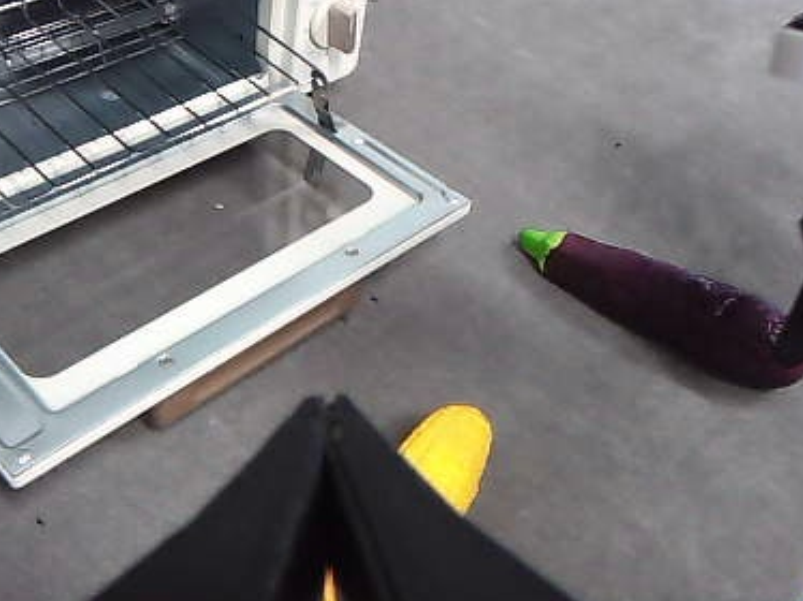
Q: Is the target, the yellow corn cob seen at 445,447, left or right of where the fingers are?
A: right
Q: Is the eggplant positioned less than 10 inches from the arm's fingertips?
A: no
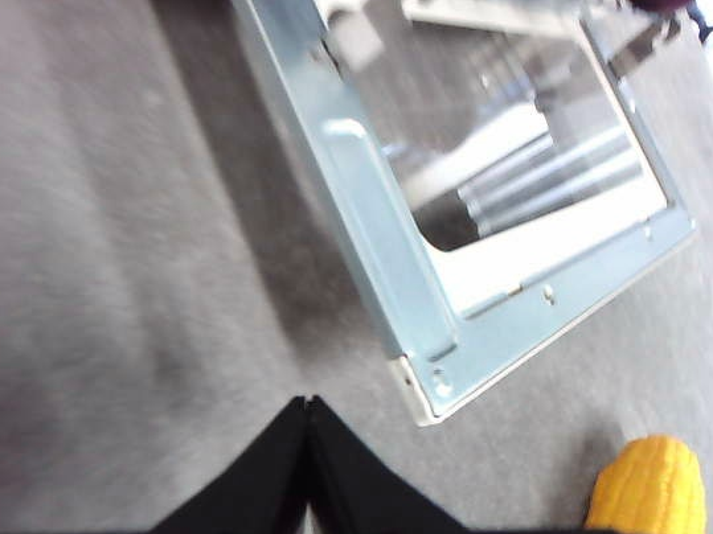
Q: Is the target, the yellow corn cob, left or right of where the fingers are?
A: right
